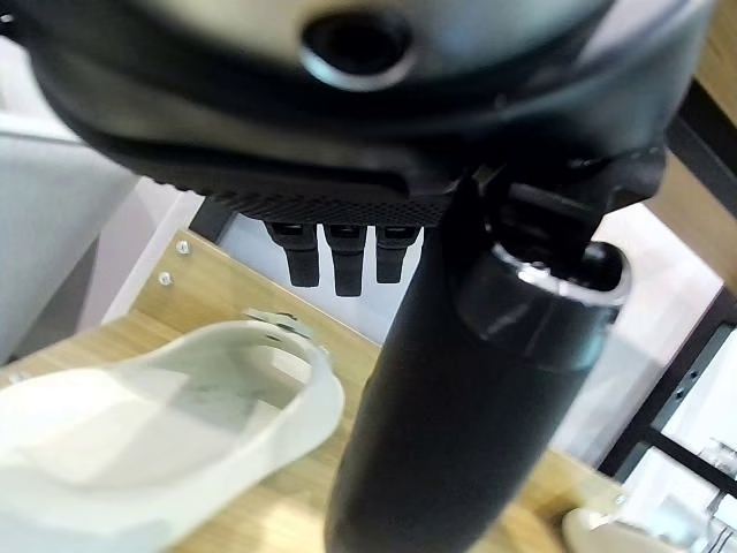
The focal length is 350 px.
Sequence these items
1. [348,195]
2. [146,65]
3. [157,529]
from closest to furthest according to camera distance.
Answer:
1. [146,65]
2. [348,195]
3. [157,529]

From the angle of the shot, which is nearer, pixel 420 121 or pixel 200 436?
pixel 420 121

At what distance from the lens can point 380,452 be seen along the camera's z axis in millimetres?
66

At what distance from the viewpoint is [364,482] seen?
0.070 meters

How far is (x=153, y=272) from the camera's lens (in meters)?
0.283

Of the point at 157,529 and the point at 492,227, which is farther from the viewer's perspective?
the point at 157,529

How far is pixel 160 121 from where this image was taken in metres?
0.049

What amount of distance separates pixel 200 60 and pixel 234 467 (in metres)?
0.183

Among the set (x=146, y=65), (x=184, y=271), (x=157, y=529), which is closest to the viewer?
(x=146, y=65)

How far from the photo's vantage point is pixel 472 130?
49 mm

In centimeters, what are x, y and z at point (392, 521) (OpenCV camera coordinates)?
(0.1, 4.5, 6.8)

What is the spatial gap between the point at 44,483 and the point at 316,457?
143 millimetres

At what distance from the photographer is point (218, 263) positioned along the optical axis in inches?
11.32

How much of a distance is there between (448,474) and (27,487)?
17.0cm

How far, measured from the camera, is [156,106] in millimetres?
47

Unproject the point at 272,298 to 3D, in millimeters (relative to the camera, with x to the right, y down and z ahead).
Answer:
(-97, 7, 299)

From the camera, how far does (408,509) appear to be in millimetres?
66

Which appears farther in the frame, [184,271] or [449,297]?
[184,271]

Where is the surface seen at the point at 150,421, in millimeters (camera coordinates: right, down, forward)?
(-116, 65, 174)

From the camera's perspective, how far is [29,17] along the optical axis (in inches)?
1.55

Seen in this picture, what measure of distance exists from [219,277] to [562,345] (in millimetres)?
289
